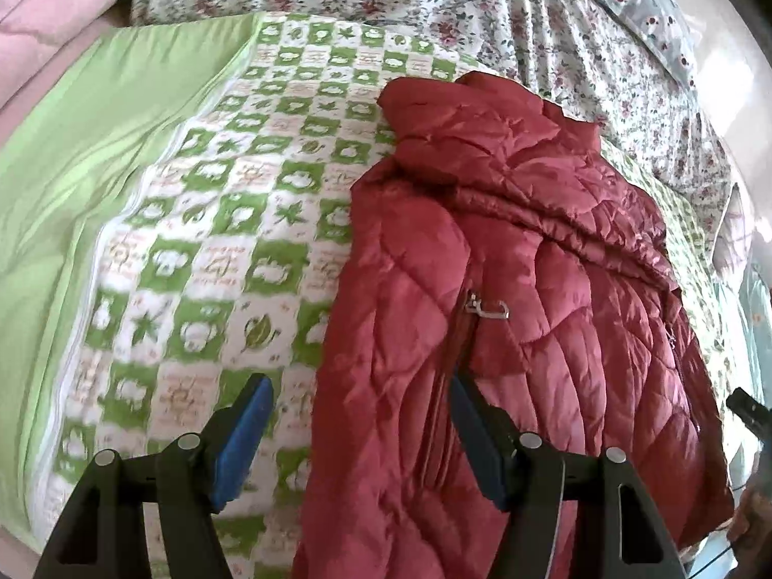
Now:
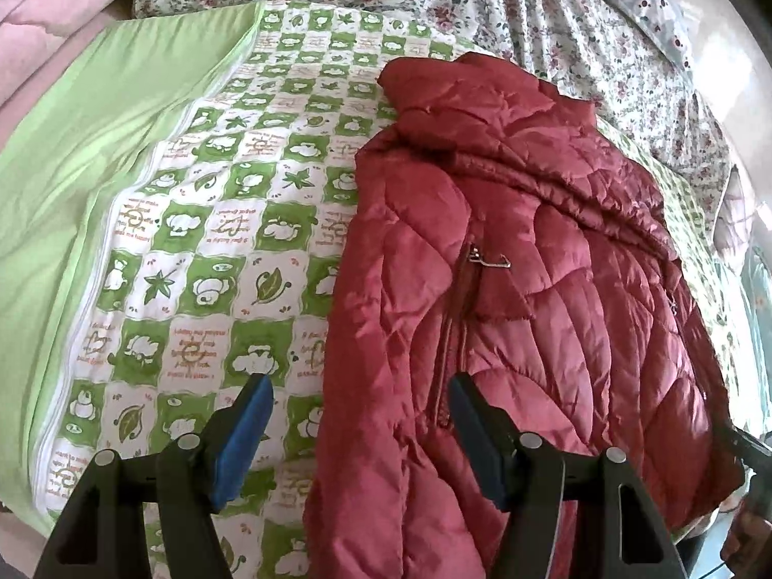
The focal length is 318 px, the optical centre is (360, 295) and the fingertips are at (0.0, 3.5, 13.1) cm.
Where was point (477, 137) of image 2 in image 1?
[480, 171]
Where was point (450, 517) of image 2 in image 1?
[430, 576]
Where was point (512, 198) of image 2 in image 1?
[514, 236]
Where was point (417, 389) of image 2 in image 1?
[405, 451]
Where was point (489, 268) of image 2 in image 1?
[486, 319]
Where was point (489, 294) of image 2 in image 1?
[485, 348]
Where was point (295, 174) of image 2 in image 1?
[287, 208]
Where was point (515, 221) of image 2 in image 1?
[515, 263]
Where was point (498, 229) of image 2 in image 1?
[498, 273]
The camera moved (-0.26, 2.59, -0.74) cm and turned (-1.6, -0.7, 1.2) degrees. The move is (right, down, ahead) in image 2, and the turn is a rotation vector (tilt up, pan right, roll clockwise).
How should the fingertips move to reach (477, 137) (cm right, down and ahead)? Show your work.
Match in image 1: (480, 171)
Lens distortion: too large to triangulate
Estimated depth ≈ 23.0 cm
Right of the camera ≈ 9.9 cm
Down from the camera ≈ -13.3 cm
From the fingertips = (right, down, depth) − fingertips = (9.9, -13.3, 23.0) − (0.0, 3.5, 13.1) = (9.9, -16.8, 9.9) cm
Is that point where the fingertips would close? no
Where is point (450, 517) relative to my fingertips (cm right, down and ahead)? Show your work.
Match in image 1: (430, 576)
Lens distortion: too large to triangulate
Estimated depth ≈ 10.5 cm
Right of the camera ≈ 3.8 cm
Down from the camera ≈ 9.3 cm
From the fingertips = (right, down, depth) − fingertips = (3.8, 9.3, 10.5) − (0.0, 3.5, 13.1) = (3.8, 5.8, -2.6) cm
Is that point where the fingertips would close? no
